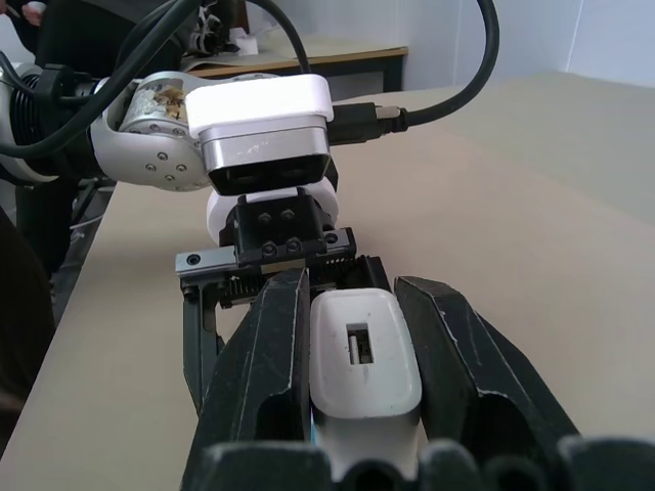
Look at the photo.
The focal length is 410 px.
is the white charger located at (x=360, y=358) more distant from the lens than pixel (x=266, y=120)
Yes or no? no
Please determine how far apart the white charger located at (x=360, y=358) and pixel (x=494, y=373) are. A rough figure will do. Reply in plain English. Approximately 27 mm.
Which is nearer to the camera, would you say: pixel (x=238, y=172) or pixel (x=494, y=373)? Reply in plain English. Pixel (x=494, y=373) is closer.
Tell me if pixel (x=352, y=452) is beyond 100 mm from the camera. Yes or no? no
Is it more than 57 mm from the camera to pixel (x=280, y=89)? Yes or no? yes
Give me the range from the camera to pixel (x=276, y=374). A rough figure will do. Reply in plain English. It's roughly 60 mm from the lens.
Say the depth of pixel (x=297, y=101). A rough figure will do. Reply in plain English. Around 122 mm.
